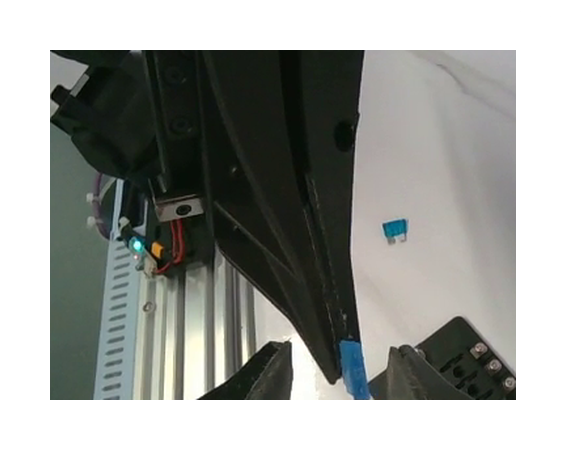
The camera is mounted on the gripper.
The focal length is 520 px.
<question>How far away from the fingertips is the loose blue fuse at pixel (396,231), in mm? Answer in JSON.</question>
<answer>{"value_mm": 280}</answer>
